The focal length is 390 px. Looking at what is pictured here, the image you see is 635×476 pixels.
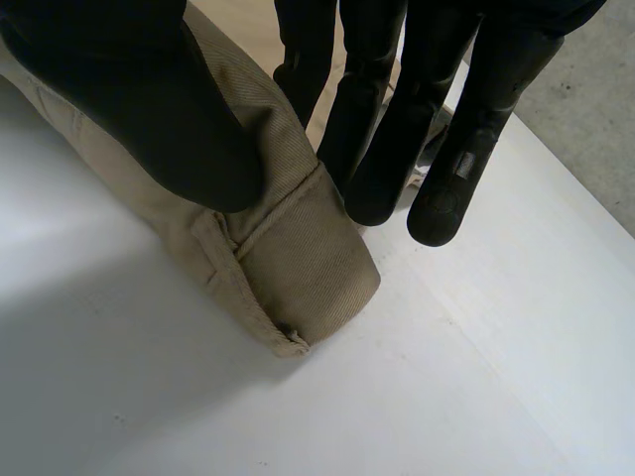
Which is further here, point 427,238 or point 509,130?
point 509,130

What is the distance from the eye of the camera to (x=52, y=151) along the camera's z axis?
0.150 m

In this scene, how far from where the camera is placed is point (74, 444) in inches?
4.12

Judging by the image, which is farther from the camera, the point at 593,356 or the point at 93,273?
the point at 593,356

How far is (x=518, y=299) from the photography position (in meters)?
0.283

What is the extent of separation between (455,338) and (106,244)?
0.182 m

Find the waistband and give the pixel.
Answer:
(299, 258)

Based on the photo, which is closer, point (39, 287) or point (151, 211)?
point (39, 287)

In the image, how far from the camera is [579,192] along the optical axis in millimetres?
584

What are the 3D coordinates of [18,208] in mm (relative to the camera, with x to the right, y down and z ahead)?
(-101, -9, 132)

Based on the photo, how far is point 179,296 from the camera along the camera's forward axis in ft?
0.475

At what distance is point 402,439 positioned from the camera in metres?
0.161

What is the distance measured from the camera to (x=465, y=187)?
114 millimetres

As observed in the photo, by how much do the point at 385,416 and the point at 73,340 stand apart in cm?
12.1

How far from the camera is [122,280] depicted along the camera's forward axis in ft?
0.448

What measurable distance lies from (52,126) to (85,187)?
0.032 m

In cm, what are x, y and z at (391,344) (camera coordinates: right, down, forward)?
(3.7, 5.3, 18.9)

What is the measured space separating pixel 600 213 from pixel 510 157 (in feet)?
0.711
